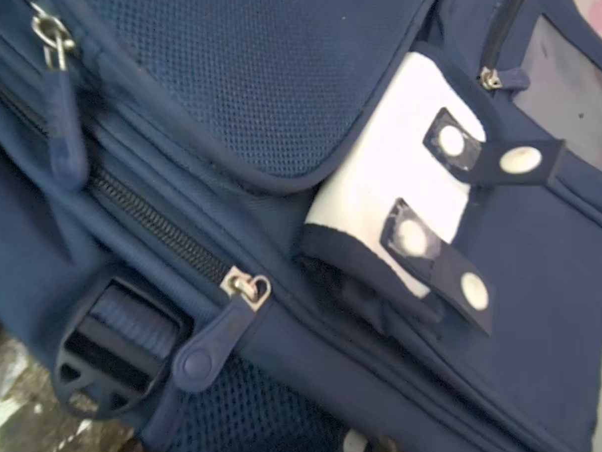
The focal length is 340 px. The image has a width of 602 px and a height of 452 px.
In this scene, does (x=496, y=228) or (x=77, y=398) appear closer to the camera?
(x=77, y=398)

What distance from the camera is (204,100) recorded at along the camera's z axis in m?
0.098

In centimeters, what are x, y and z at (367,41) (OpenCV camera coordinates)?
(2.6, -7.0, 14.4)

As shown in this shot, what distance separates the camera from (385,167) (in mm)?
136

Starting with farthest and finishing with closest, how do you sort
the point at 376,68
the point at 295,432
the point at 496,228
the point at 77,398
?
1. the point at 496,228
2. the point at 376,68
3. the point at 295,432
4. the point at 77,398

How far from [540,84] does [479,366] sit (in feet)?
0.553

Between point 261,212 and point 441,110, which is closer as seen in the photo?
point 261,212

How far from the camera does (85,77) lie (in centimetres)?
8.7

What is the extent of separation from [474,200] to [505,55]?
88mm

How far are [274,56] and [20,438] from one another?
0.152 meters

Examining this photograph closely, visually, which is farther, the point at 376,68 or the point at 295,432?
the point at 376,68

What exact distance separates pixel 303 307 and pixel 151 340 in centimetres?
5.0

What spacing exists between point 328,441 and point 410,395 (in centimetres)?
3.5

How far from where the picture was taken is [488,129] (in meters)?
0.171

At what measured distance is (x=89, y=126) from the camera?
88 mm

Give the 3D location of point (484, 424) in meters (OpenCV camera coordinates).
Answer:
(0.070, 0.073, 0.138)

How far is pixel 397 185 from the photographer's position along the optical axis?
13.7cm

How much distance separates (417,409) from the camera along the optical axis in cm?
12.9

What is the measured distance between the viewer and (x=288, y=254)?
0.117 m

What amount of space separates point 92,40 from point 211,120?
35 millimetres

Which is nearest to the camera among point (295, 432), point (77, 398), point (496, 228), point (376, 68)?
point (77, 398)

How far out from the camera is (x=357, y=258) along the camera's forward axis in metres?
0.114

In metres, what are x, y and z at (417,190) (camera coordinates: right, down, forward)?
(0.045, -0.013, 0.142)
